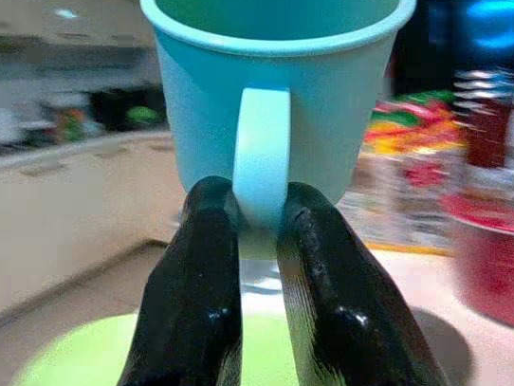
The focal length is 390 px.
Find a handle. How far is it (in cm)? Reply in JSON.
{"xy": [260, 173], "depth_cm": 8.3}
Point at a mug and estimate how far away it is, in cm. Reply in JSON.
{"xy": [315, 11], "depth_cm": 14.8}
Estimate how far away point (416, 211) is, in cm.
41.4
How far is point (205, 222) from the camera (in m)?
0.073
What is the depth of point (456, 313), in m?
0.314
